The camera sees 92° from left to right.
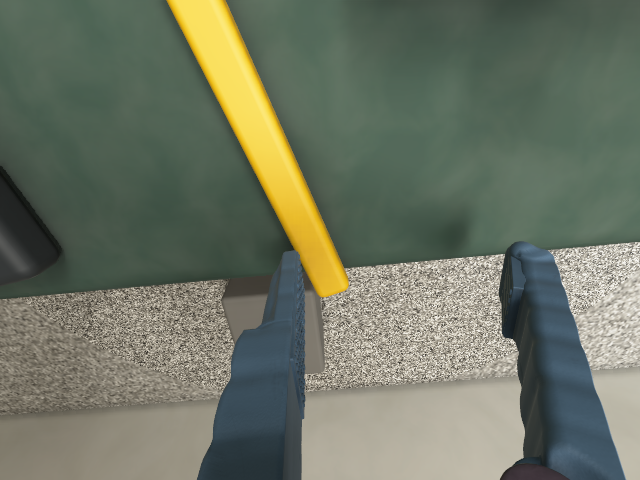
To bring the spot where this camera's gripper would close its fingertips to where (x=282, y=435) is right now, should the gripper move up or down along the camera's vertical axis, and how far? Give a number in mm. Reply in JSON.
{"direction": "down", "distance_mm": 32}

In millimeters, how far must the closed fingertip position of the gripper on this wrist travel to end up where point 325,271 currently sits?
22

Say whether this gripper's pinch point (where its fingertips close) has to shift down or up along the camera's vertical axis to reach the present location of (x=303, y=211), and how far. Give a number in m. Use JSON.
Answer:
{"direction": "up", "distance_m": 0.040}

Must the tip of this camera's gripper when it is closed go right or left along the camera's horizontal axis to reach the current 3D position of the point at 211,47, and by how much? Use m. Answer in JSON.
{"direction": "left", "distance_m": 0.044}

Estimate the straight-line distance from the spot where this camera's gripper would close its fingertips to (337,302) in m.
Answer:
1.01

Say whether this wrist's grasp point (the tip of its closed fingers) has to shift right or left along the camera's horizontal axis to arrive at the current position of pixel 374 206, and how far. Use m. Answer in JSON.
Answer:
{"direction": "right", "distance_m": 0.049}

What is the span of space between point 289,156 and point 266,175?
18 mm

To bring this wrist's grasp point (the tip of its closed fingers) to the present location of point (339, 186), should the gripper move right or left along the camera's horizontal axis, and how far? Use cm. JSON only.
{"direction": "right", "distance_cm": 2.5}

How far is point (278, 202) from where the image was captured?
0.20 metres

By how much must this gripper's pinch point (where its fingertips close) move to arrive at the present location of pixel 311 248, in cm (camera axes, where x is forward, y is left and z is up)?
(0.8, -0.6, 1.6)

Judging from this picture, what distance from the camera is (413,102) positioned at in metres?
0.18

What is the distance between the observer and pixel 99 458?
1246 millimetres

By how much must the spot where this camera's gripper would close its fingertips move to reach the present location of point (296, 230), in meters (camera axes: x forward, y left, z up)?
(0.001, 0.004, 0.028)

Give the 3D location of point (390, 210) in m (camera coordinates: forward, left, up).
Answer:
(0.217, -0.050, 0.021)

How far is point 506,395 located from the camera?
4.301ft

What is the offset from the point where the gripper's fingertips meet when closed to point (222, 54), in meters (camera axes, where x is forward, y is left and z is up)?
(-0.045, 0.038, 0.117)

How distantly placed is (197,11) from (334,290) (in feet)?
0.59

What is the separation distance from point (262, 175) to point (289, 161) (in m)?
0.02

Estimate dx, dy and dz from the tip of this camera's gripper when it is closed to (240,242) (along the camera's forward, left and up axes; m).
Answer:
(0.025, 0.047, 0.020)

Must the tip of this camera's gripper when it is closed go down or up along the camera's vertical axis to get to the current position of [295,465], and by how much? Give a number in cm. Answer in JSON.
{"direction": "down", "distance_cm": 5.1}
